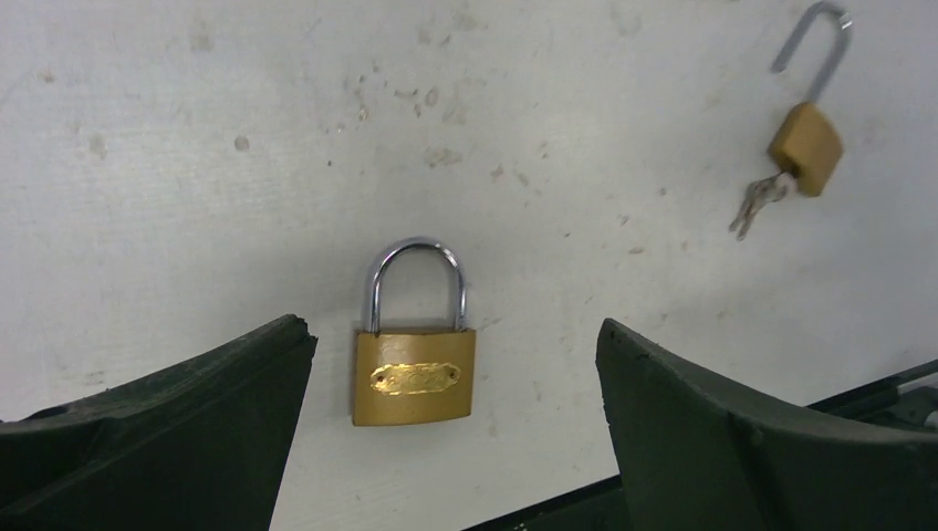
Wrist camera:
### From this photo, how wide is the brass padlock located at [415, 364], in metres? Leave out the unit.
0.060

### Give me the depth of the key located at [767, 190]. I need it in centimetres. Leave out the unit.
35.4

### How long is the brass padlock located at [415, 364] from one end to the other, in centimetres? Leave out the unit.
10.2

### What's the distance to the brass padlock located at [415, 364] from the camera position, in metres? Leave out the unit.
0.258

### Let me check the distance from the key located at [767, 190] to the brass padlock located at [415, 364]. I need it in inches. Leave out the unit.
11.5

